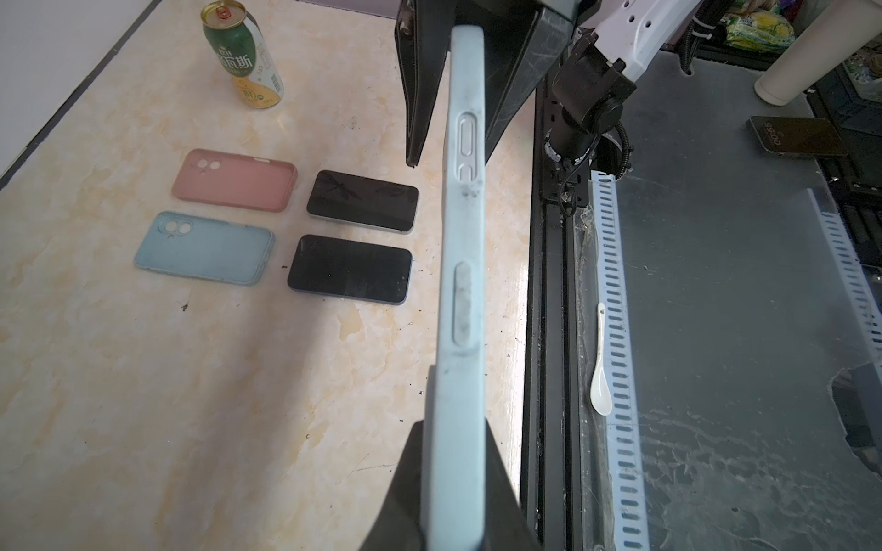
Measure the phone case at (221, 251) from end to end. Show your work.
Physical size ≈ 15.5 cm
Edge pixels: (144, 238), (267, 259)
Size in pixels = √((267 - 144)² + (259 - 238)²) = 125 px
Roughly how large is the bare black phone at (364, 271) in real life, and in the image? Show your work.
Physical size ≈ 14.7 cm
Edge pixels: (292, 260), (409, 278)
Size in pixels = √((409 - 292)² + (278 - 260)²) = 118 px
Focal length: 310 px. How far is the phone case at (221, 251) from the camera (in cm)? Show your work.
Distance = focal length · physical size / size in pixels = 310 · 15.5 / 125 = 38.4 cm
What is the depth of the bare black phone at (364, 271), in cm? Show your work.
Distance = focal length · physical size / size in pixels = 310 · 14.7 / 118 = 38.6 cm
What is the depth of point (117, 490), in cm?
29.5
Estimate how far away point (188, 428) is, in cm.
31.9
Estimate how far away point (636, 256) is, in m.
0.44
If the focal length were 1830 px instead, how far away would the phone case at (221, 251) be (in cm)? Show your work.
Distance = focal length · physical size / size in pixels = 1830 · 15.5 / 125 = 226.9 cm
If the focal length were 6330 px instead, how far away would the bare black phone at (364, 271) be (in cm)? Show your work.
Distance = focal length · physical size / size in pixels = 6330 · 14.7 / 118 = 788.6 cm
